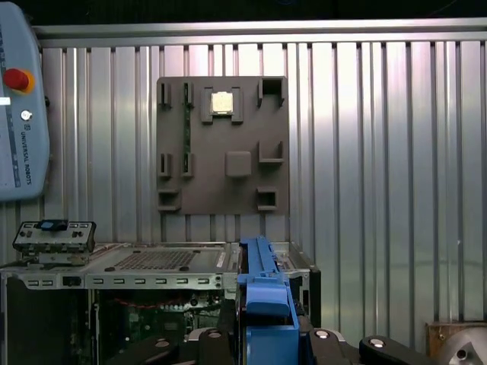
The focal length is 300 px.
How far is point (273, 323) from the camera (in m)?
0.124
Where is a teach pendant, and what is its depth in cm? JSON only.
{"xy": [19, 114], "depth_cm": 44.4}
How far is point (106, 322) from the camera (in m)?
0.414
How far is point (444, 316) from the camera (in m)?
0.477
